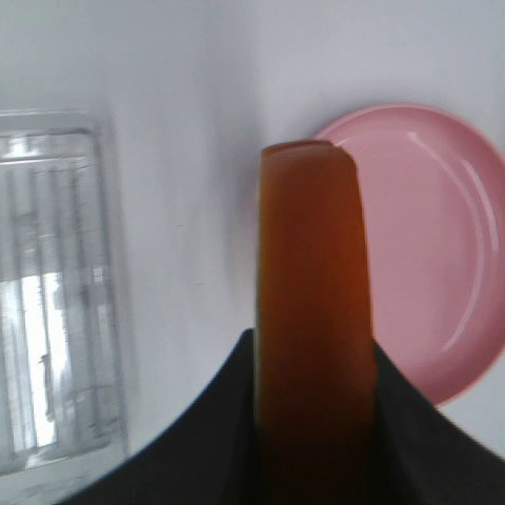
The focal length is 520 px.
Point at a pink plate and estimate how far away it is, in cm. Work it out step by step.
Pixel: (444, 205)
Edges: (402, 103), (481, 375)
Span in pixels = √((481 - 402)² + (375 - 103)²) = 283 px
True span ≈ 20.0 cm
Distance from the camera = focal length × true span / span in pixels = 520 × 20.0 / 283 = 36.7 cm
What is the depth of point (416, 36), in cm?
38.9
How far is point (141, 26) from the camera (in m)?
0.325
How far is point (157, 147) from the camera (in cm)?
32.7
